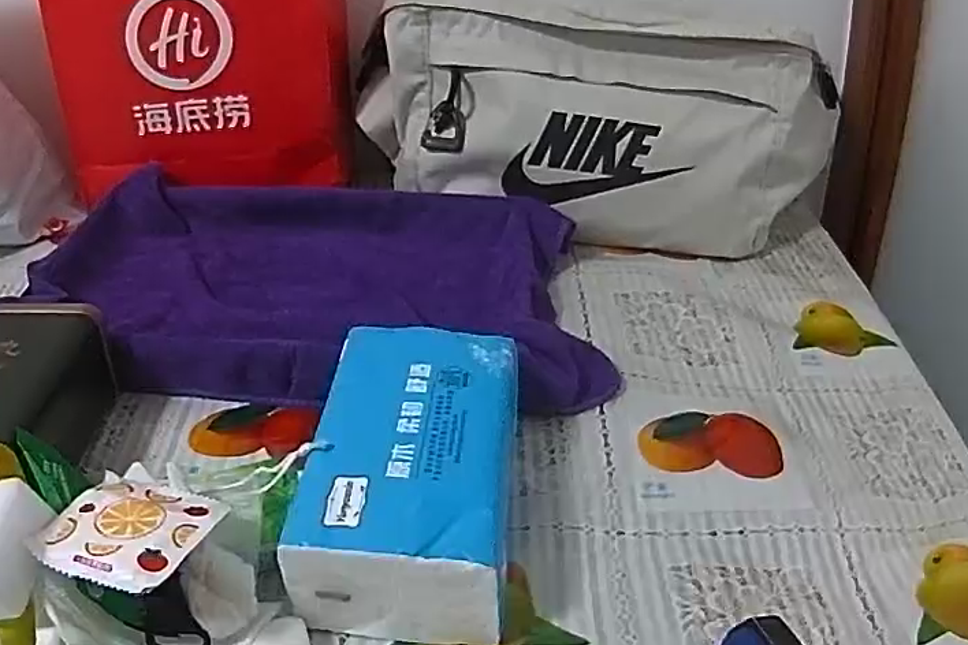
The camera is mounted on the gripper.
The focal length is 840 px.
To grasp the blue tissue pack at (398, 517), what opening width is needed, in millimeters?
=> about 87 millimeters
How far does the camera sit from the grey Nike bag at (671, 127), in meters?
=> about 0.562 meters
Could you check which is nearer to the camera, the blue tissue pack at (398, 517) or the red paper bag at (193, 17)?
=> the blue tissue pack
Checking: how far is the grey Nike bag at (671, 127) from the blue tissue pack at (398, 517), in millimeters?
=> about 391 millimeters
